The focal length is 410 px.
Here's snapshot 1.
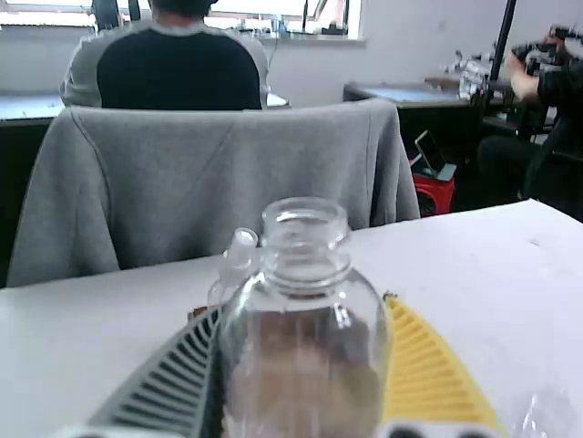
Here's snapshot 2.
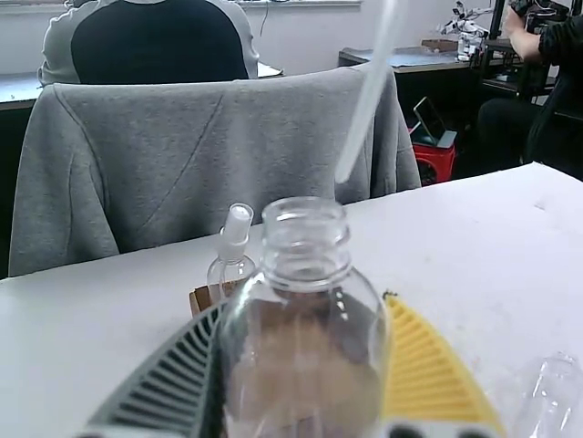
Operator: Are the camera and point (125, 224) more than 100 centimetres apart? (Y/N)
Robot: N
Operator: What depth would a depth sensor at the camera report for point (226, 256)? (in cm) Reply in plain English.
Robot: The image puts point (226, 256) at a depth of 33.7 centimetres.
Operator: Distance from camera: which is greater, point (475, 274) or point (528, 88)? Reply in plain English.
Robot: Of point (475, 274) and point (528, 88), the camera is farther from point (528, 88).
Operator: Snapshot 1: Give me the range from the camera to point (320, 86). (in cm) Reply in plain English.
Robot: The distance from the camera to point (320, 86) comes out to 260.6 centimetres.
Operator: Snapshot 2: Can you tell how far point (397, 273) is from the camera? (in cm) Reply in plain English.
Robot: Point (397, 273) sits 49.2 centimetres from the camera.
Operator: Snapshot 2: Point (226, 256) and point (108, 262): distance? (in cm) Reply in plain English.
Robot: The distance of point (226, 256) from point (108, 262) is about 28.2 centimetres.
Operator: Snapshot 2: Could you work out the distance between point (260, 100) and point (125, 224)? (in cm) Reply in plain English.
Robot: The actual distance between point (260, 100) and point (125, 224) is close to 25.2 centimetres.
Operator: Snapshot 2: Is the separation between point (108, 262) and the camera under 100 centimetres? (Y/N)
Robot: Y
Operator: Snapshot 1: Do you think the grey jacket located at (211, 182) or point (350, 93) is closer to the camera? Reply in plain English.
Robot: Between point (350, 93) and the grey jacket located at (211, 182), the nearer to the camera turns out to be the grey jacket located at (211, 182).
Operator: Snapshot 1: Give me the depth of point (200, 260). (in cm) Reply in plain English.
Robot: From the lens, point (200, 260) is about 57.1 centimetres away.
